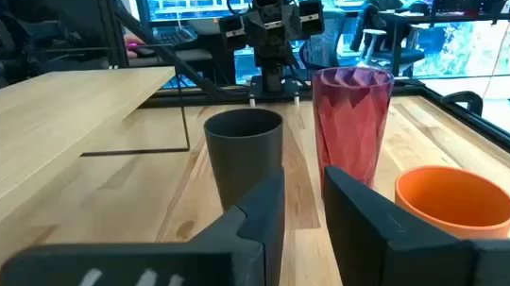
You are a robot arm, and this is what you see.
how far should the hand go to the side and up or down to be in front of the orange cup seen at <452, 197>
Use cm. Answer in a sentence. The planar move that aligns the end effector with the orange cup seen at <452, 197> is 13.4 cm to the right and 8.9 cm down.
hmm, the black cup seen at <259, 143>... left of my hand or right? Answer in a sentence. To grasp the black cup seen at <259, 143>, the jaws have to slide left.
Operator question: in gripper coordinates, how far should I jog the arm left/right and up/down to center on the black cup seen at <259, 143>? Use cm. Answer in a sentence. To line the gripper up with the black cup seen at <259, 143> in its own frame, it should move 2.7 cm to the left and 4.9 cm down.
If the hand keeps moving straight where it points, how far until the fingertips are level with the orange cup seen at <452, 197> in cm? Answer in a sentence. For the fingertips to be even with the orange cup seen at <452, 197>, the arm must advance 12.2 cm.
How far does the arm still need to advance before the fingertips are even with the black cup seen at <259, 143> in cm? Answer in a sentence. Along the gripper's pointing direction, the black cup seen at <259, 143> lies ahead of the fingertips by 14.4 cm.
